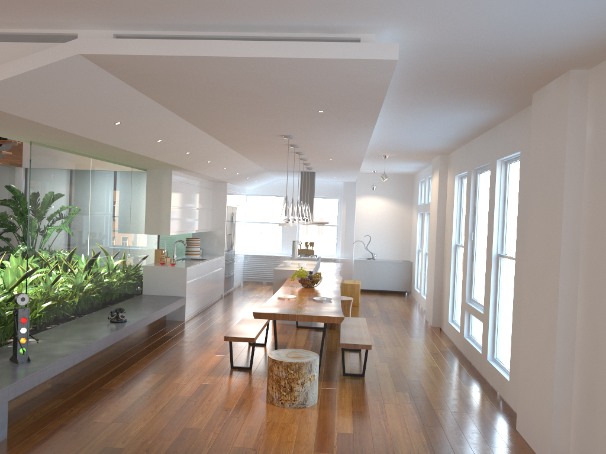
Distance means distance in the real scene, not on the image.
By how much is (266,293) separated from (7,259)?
4825 mm

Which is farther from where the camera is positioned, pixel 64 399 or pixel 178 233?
pixel 178 233

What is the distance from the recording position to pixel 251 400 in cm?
466

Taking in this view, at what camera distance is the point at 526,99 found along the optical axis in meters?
4.39

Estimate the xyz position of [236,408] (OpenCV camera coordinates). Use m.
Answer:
(-0.57, 1.54, 4.46)

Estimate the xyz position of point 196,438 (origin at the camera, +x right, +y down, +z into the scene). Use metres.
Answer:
(-0.78, 1.54, 3.83)

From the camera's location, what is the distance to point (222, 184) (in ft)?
34.0

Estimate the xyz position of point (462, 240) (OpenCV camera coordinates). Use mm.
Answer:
(2274, 198, 7484)

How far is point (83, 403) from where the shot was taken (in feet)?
14.5

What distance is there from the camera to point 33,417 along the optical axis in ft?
13.4

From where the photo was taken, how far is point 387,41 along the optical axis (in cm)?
310

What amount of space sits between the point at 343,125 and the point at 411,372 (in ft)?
9.15

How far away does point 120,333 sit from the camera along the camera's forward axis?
18.3ft

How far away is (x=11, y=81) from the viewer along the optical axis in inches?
121

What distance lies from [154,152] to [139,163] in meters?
1.13

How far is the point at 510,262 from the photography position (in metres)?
5.20

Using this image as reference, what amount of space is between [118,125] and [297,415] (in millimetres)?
2901

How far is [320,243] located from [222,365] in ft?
24.4

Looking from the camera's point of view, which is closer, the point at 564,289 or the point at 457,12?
the point at 457,12

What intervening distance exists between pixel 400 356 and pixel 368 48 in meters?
4.43

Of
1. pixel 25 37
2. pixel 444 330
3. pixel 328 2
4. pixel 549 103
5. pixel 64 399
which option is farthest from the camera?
pixel 444 330

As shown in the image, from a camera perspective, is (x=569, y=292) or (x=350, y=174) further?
(x=350, y=174)

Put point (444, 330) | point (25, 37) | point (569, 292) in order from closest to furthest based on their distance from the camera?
point (25, 37), point (569, 292), point (444, 330)
